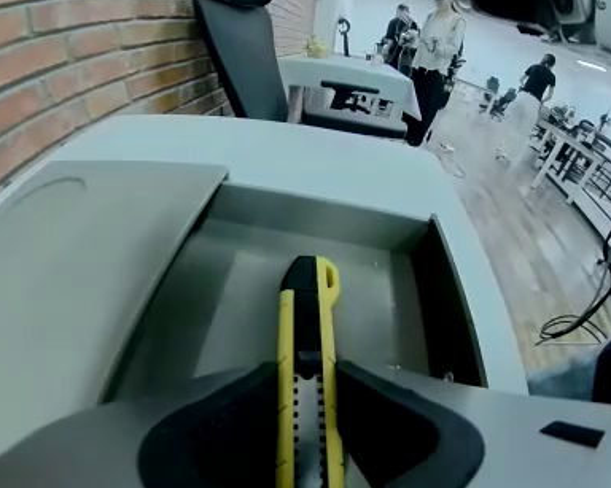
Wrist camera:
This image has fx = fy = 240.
From the camera's point of view, is the knife at column 307, row 352 or the open box at column 269, row 218 farther away?
=> Of the open box at column 269, row 218 and the knife at column 307, row 352, the one farther from the camera is the open box.
i need the depth for point column 357, row 154
Measure in inches.
=> From the lens, point column 357, row 154 is about 11.3 inches away.
i need the depth for point column 398, row 126
Measure in inches.
=> The distance from the camera to point column 398, row 126 is 18.7 inches.
how much farther is point column 311, row 92 compared to point column 417, row 196
Measure in inches.
=> Measured from the camera, point column 311, row 92 sits behind point column 417, row 196 by 77.1 inches.
How far from the camera would you say point column 282, row 53 is (inches)?
=> The camera is separated from point column 282, row 53 by 49.0 inches.
how far away is point column 223, row 196 from the camera in this shot
Measure in inches.
=> Point column 223, row 196 sits 6.0 inches from the camera.
What depth does the camera see point column 360, row 256 at (inches)?
=> In camera coordinates, point column 360, row 256 has a depth of 6.4 inches.
